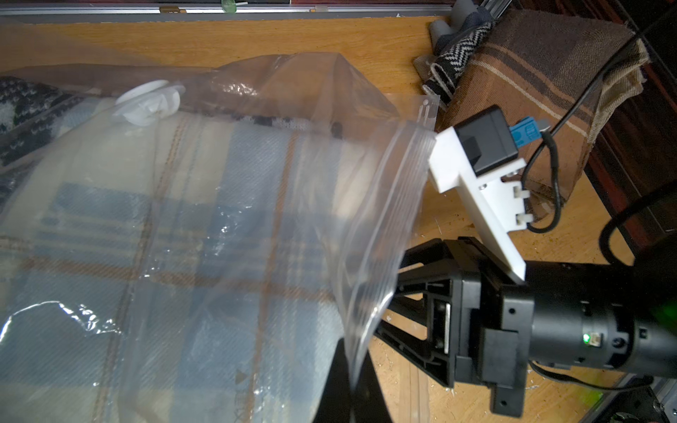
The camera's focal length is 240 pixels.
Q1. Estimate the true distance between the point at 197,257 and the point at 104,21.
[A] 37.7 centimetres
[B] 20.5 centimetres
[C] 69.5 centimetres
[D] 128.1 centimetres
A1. [A] 37.7 centimetres

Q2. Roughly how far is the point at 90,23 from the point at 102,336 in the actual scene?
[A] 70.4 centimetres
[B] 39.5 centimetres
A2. [B] 39.5 centimetres

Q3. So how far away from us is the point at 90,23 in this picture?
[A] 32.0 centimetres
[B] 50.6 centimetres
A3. [A] 32.0 centimetres

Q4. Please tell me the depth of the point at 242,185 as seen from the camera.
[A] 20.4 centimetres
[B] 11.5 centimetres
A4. [A] 20.4 centimetres

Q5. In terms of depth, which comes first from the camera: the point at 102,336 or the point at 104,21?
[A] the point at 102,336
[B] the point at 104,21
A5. [A] the point at 102,336

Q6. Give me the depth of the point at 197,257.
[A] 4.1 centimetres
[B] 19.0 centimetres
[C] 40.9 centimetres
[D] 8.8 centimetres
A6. [B] 19.0 centimetres

